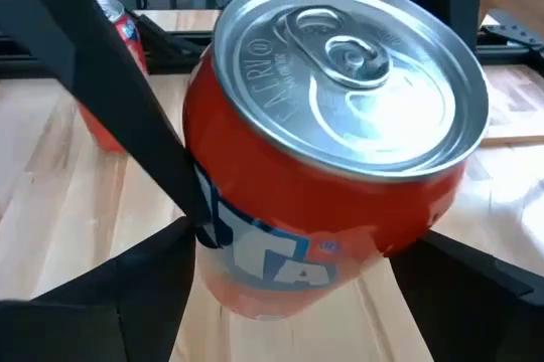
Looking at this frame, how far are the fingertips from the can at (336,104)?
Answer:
Approximately 57 mm
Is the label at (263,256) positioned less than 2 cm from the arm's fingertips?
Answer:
No
